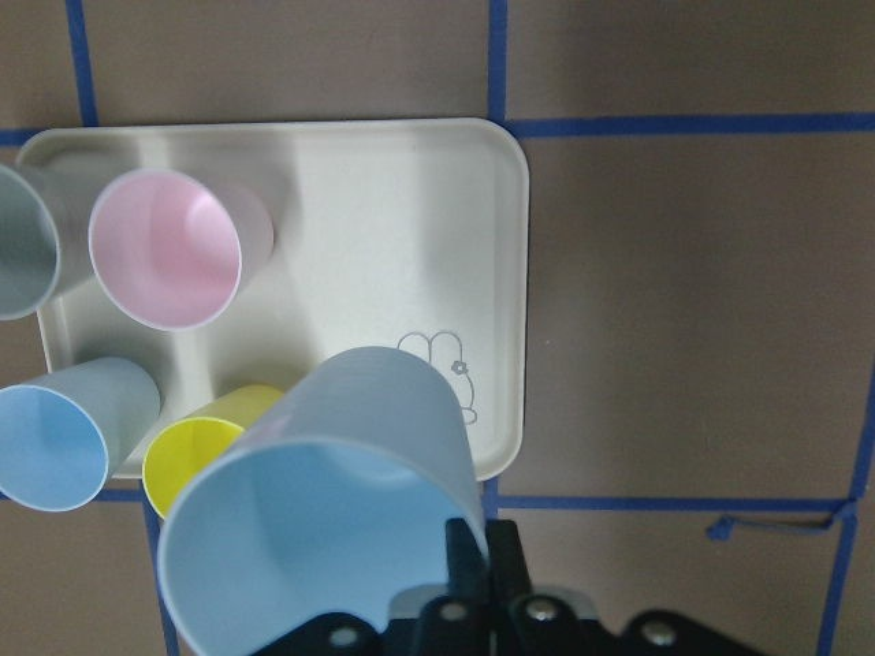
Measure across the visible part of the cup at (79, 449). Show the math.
True size ≈ 8.5 cm
Edge pixels: (79, 364), (79, 506)
Size in pixels = 506 - 364 = 142 px
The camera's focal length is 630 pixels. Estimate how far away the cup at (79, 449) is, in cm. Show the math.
Depth = focal length × true size / size in pixels = 630 × 8.5 / 142 = 37.7 cm
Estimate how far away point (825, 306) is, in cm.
38.3
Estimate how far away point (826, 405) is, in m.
0.401
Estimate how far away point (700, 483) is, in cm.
42.0
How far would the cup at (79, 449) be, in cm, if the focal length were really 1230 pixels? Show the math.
Depth = focal length × true size / size in pixels = 1230 × 8.5 / 142 = 73.6 cm
